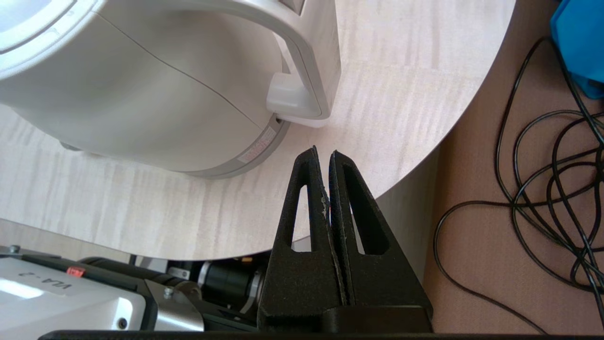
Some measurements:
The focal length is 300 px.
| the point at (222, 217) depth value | 27 cm. |
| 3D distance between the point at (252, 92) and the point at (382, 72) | 13 cm. |
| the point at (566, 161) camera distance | 47 cm. |
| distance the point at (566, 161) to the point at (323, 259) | 57 cm. |
